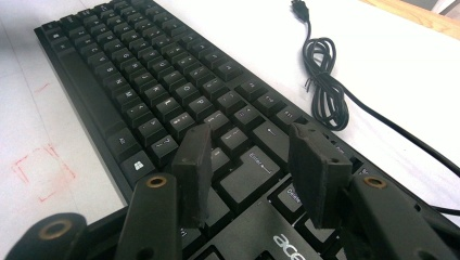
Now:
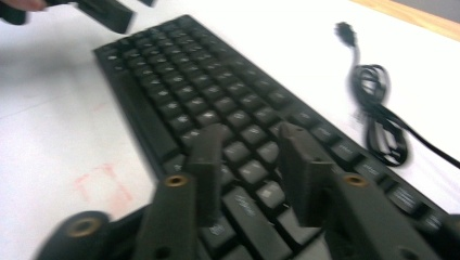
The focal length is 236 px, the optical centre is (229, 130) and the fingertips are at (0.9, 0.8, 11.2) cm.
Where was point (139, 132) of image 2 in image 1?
[83, 110]
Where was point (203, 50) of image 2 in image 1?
[154, 26]
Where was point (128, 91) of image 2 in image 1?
[73, 70]
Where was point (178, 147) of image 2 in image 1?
[122, 121]
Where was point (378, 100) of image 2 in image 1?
[325, 70]
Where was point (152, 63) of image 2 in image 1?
[100, 41]
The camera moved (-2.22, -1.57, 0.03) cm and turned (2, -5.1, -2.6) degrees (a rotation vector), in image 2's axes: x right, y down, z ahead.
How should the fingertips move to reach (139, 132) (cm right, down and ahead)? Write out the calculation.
In image 1: (83, 110)
Lens distortion: small
Corrected for the turn = (83, 110) rotated by (-2, 5.1, 2.6) degrees = (112, 113)
Shift in x = 112 - 139 = -27 px
Pixels from centre = 112 - 229 = -117 px
Depth = (focal length · move right - pixels from centre · move ahead) / shift = (236 · (-2.22) - (-117) · 0.03) / (-27) = (-523.92 - (-3.51)) / (-27) = -520.41 / (-27) = 19.3 cm
Right of the camera = (x - centre x) · depth / focal length = (139 - 229) · 19.3 / 236 = -7.4 cm
Down from the camera = (y - centre y) · depth / focal length = (132 - 130) · 19.3 / 236 = 0.2 cm
Offset = (right, down, depth) - fingertips = (-7.4, 0.2, 19.3) - (0.9, 0.8, 11.2) = (-8.3, -0.6, 8.1) cm
Would closing now pinch that exact spot? no
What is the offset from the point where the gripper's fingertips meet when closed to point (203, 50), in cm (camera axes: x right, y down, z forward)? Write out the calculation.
In image 1: (154, 26)
Lens distortion: small
Corrected for the turn = (154, 26) rotated by (-2, 5.1, 2.6) degrees = (182, 35)
Shift in x = 182 - 203 = -21 px
Pixels from centre = 182 - 229 = -47 px
Depth = (focal length · move right - pixels from centre · move ahead) / shift = (236 · (-2.22) - (-47) · 0.03) / (-21) = (-523.92 - (-1.41)) / (-21) = -522.51 / (-21) = 24.9 cm
Right of the camera = (x - centre x) · depth / focal length = (203 - 229) · 24.9 / 236 = -2.7 cm
Down from the camera = (y - centre y) · depth / focal length = (50 - 130) · 24.9 / 236 = -8.4 cm
Offset = (right, down, depth) - fingertips = (-2.7, -8.4, 24.9) - (0.9, 0.8, 11.2) = (-3.6, -9.2, 13.7) cm
Would closing now pinch that exact spot? no
